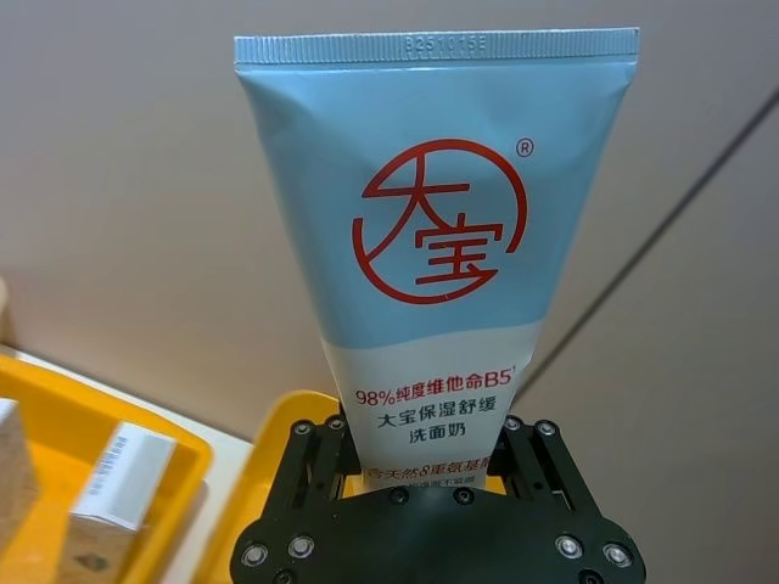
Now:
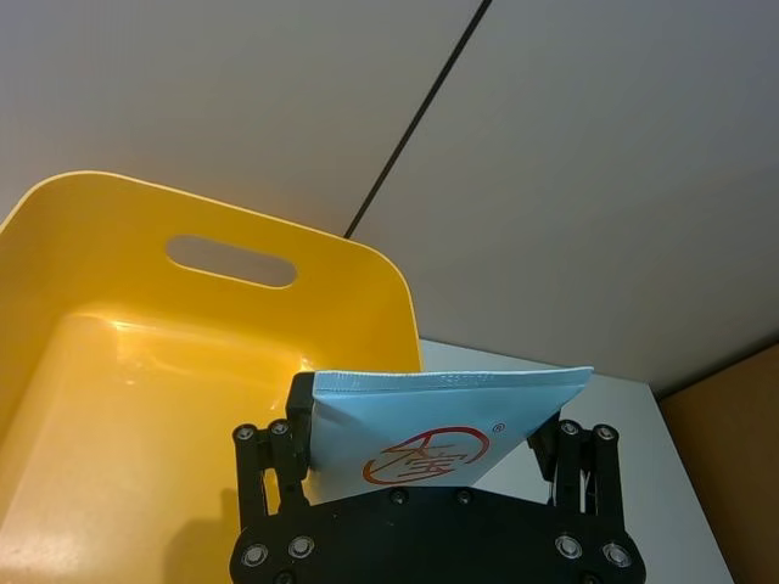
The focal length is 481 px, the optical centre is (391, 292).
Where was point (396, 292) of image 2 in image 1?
hidden
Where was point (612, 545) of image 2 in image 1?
on the gripper
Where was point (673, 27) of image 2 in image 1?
[726, 338]
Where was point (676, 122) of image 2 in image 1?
[742, 397]
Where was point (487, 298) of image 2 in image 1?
hidden
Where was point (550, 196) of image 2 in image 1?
[640, 440]
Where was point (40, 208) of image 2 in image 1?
[280, 415]
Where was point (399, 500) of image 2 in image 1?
on the gripper
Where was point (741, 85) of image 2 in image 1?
out of view
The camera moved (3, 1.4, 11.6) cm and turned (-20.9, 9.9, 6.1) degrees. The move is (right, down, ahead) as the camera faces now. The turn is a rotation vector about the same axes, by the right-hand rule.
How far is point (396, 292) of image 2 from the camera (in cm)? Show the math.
In image 1: hidden, so can't triangulate
Depth by eye ≈ 30.3 cm
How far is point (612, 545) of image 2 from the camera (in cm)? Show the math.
In image 1: it moves with the camera, so can't triangulate
Depth by eye ≈ 11.0 cm
